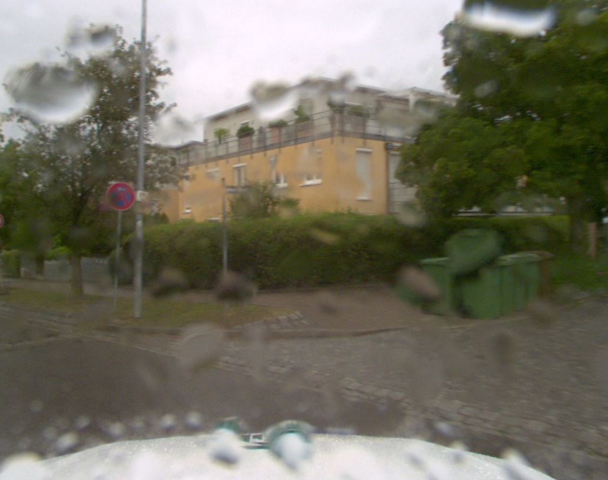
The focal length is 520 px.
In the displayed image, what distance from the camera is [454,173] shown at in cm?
1191

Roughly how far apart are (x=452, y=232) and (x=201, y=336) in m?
9.74

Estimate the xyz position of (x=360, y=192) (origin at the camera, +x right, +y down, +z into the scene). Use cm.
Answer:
(226, -198, 2244)

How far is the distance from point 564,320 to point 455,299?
5.91 ft

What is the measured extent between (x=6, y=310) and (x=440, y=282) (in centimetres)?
1189

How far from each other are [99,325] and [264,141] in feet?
54.7

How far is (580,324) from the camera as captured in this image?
9101 mm

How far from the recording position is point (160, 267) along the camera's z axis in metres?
19.3

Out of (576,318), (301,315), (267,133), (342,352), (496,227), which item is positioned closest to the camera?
(342,352)

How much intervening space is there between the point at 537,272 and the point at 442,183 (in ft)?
9.43

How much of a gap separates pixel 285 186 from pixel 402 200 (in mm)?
5325

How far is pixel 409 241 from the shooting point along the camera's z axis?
15.2 metres

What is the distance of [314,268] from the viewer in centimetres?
1541

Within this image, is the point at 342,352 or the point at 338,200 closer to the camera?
the point at 342,352

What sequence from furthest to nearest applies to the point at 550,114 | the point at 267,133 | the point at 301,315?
the point at 267,133 → the point at 550,114 → the point at 301,315

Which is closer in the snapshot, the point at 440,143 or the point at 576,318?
the point at 576,318

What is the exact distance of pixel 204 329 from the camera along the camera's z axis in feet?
28.3

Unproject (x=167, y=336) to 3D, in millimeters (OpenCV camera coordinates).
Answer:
(-2252, 1557, 8327)

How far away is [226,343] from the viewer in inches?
305

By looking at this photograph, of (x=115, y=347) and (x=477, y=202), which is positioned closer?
(x=115, y=347)

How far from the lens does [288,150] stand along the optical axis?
2388 cm

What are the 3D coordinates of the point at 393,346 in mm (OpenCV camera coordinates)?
(1192, 1439, 7348)

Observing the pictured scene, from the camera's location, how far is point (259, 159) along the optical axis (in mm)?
25643
